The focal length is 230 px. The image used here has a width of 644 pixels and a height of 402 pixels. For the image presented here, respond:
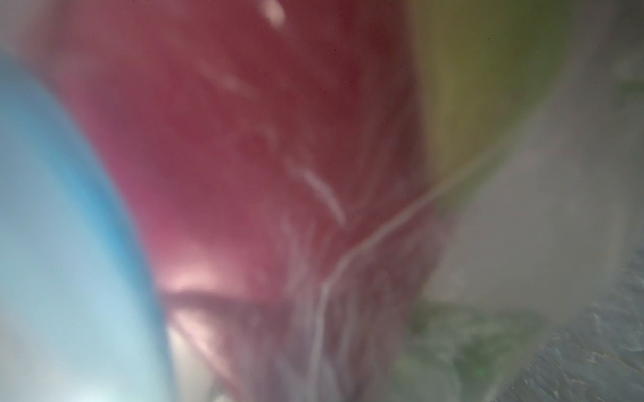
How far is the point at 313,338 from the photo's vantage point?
0.144 meters

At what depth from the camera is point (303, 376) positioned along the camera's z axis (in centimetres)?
21.7

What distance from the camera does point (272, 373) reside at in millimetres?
146

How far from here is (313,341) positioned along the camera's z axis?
14.4 cm

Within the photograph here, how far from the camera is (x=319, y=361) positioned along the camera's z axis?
7.1 centimetres

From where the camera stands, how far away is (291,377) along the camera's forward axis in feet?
0.214

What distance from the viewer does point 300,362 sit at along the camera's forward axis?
0.700 feet
